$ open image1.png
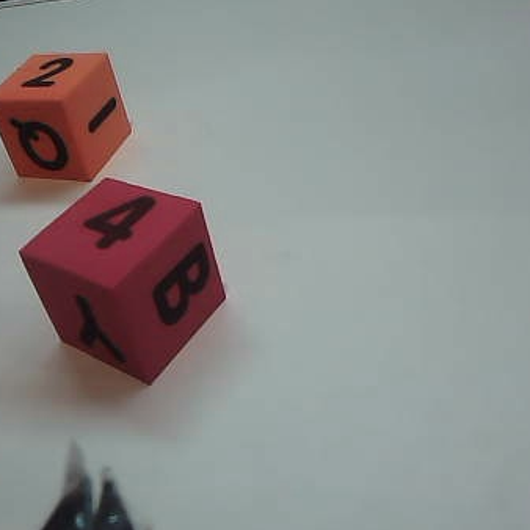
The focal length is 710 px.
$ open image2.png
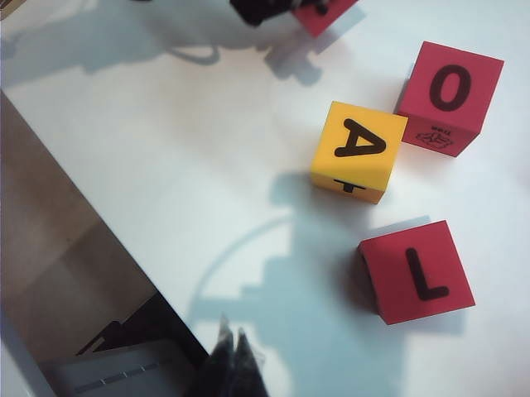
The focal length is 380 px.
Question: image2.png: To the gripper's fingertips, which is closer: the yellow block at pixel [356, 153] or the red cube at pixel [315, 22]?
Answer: The yellow block.

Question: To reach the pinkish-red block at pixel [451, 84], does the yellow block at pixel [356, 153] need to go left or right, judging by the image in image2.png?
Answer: Right.

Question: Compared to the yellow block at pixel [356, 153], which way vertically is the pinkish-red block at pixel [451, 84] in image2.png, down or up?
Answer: Up.

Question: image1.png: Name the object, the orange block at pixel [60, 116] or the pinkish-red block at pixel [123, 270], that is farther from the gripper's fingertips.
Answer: The orange block.

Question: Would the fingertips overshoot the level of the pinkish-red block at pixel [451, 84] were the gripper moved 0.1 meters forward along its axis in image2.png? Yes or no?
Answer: No.

